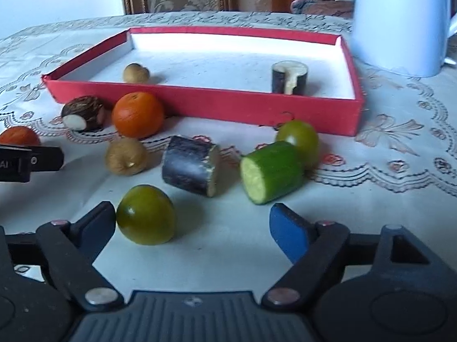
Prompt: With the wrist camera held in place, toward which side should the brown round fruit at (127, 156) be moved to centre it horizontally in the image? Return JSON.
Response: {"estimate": "right"}

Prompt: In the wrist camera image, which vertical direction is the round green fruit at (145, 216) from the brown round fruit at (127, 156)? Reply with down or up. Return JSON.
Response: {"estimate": "down"}

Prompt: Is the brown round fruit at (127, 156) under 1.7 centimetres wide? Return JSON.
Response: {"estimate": false}

